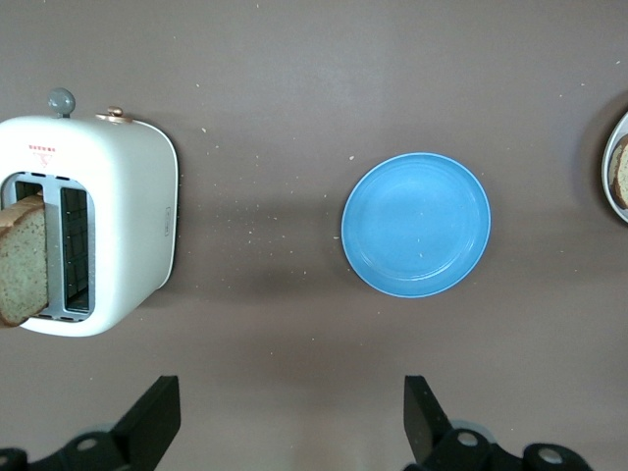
What is the current distance between the fingertips and the toaster at 103,171 (cm)?
29.5
In the photo, does the slice at 23,223 appear to the left of the hand? Yes or no?
yes
How far should the fingers shift up or down, in the wrist frame, to be in line with the slice at 23,223 (cm)? Count up as positive.
+6.2
Tell me how to nudge the arm so it's aiming right at the blue plate at 417,213. Use cm. Positive means right and up.
+14.6, +6.7
